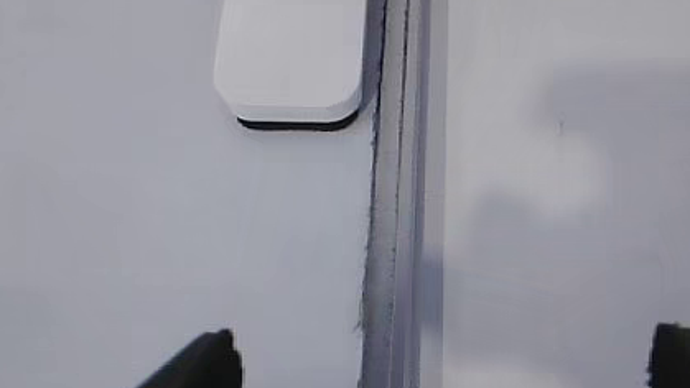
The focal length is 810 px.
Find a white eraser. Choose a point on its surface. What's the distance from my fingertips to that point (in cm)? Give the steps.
Where the fingertips would meet: pixel (444, 380), depth ≈ 12.1 cm
White eraser: pixel (289, 64), depth ≈ 34.2 cm
Ahead = object depth - fingertip depth = 34.2 - 12.1 = 22.1 cm
Right of the fingertips ≈ -6.8 cm
Down from the fingertips ≈ -8.8 cm
Straight-line distance = √(ahead² + right² + down²) = √(22.1² + (-6.8)² + (-8.8)²) = 24.7 cm
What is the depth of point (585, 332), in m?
0.324
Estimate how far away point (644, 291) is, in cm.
33.2
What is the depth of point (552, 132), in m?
0.372
